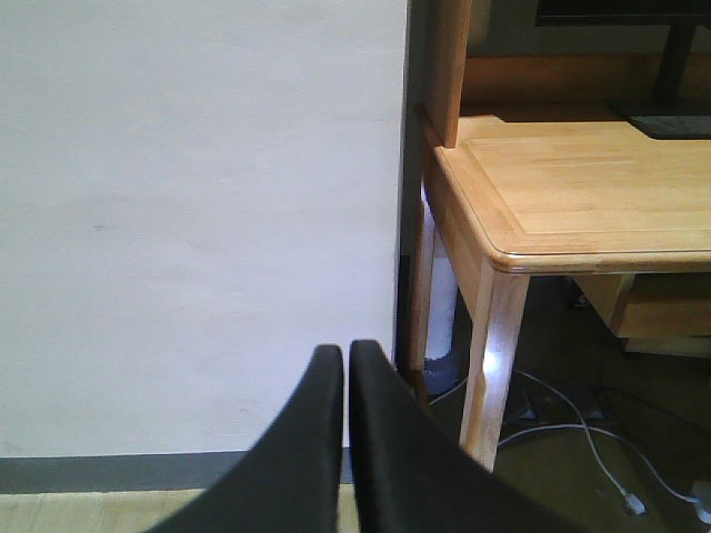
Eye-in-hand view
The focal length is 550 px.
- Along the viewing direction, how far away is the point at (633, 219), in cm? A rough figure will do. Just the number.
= 60
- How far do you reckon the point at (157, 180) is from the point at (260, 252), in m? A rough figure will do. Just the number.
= 0.19
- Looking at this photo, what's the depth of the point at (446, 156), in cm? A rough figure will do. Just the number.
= 78
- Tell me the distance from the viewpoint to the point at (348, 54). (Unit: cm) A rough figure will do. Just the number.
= 73
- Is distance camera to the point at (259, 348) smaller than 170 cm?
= yes
